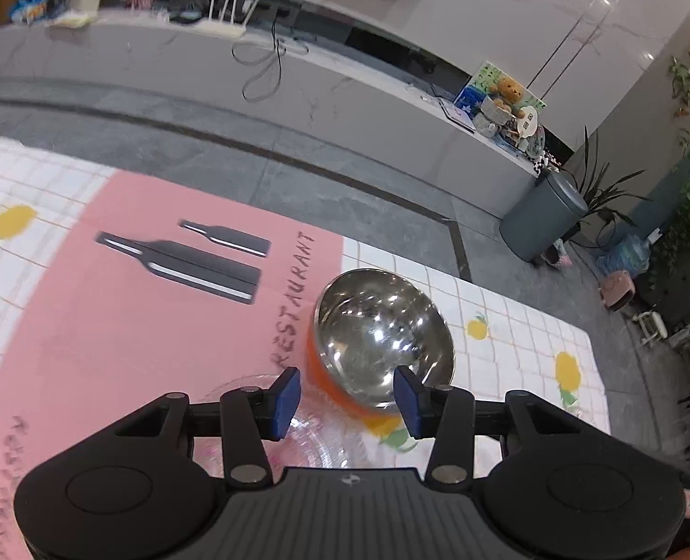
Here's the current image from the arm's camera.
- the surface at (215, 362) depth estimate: 0.27 meters.
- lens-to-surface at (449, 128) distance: 1.23 meters.
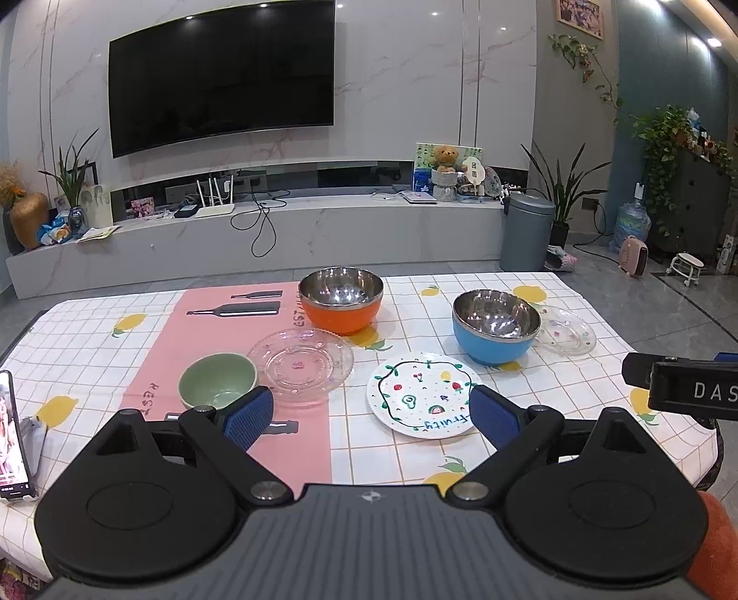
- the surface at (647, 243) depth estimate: 1.99 meters.
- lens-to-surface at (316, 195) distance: 1.78 meters.
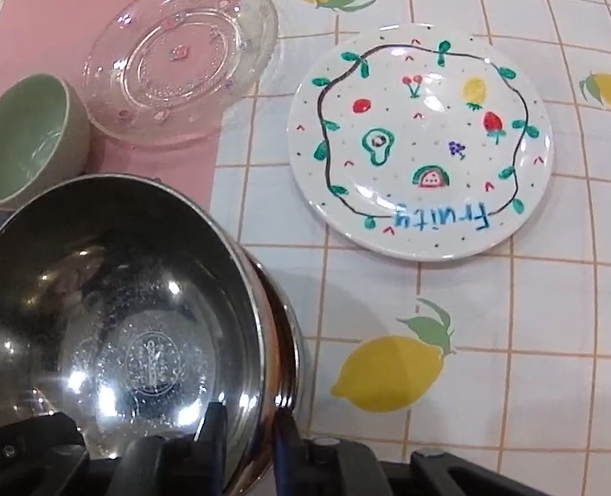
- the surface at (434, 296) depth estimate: 0.24 meters.
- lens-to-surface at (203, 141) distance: 0.29 meters.
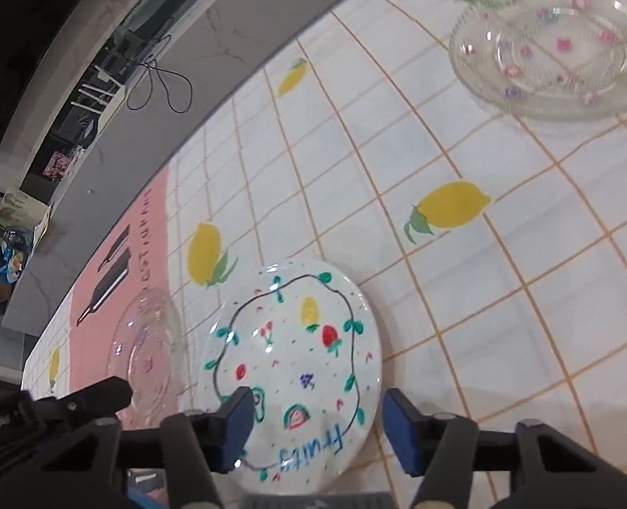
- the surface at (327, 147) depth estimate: 0.29 meters.
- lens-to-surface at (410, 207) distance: 0.23 meters.
